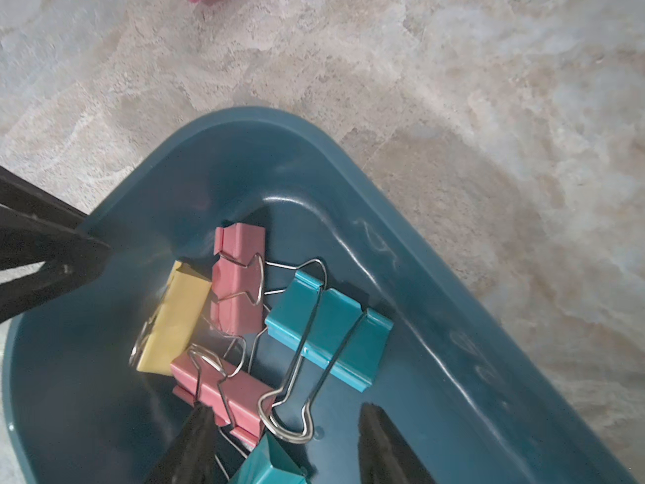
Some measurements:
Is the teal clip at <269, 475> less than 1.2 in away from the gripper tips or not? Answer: no
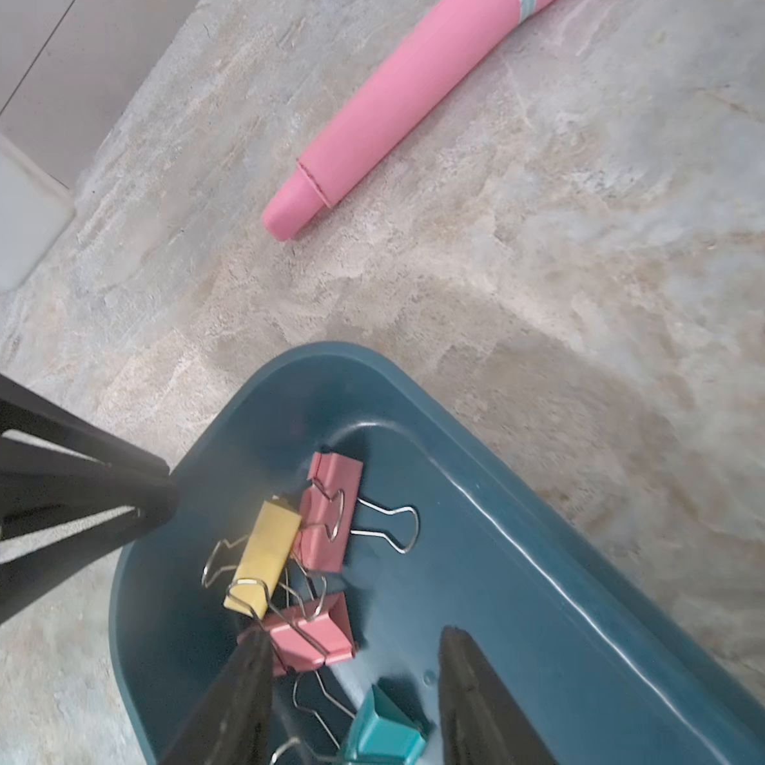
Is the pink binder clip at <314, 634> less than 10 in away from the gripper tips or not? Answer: yes
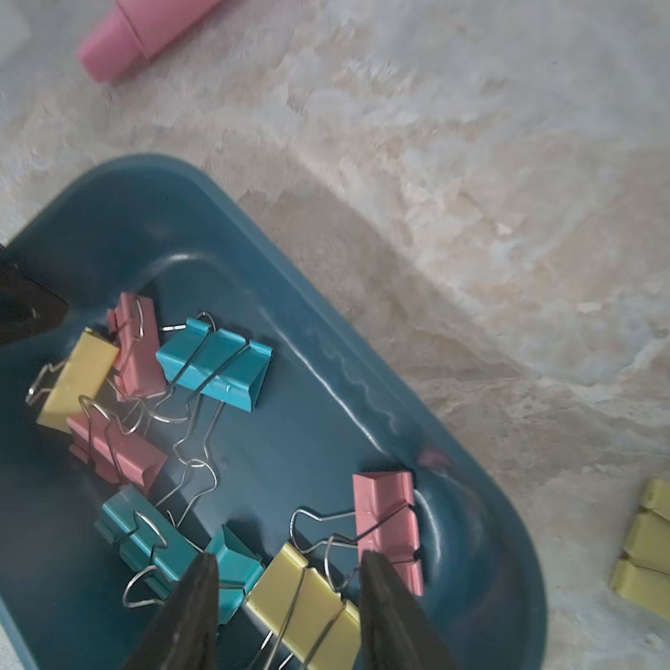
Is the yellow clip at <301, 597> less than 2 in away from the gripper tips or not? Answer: no
